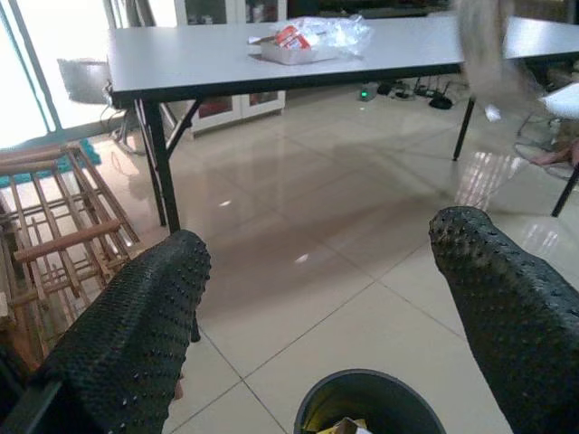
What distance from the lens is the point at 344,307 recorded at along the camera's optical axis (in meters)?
1.134

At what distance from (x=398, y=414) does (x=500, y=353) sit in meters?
0.736

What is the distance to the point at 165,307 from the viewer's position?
72mm

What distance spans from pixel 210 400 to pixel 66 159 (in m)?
0.697

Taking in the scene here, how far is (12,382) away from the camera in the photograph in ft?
1.954

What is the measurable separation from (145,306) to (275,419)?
3.047 feet

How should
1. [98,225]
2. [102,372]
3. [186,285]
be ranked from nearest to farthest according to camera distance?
[102,372], [186,285], [98,225]

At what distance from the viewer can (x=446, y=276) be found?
9.4 centimetres

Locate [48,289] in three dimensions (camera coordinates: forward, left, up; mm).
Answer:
(572, 385, -115)

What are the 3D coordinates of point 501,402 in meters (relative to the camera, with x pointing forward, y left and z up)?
(0.071, -0.041, -0.036)

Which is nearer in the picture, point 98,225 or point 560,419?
point 560,419

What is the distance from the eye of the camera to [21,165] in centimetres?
83.1

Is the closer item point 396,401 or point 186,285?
point 186,285

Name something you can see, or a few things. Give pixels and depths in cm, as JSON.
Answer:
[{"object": "bin", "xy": [367, 407], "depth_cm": 73.7}]

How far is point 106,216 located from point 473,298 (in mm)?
784

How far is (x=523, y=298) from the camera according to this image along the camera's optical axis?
0.216 ft

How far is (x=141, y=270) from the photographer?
7.3 centimetres

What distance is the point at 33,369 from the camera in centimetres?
59.8
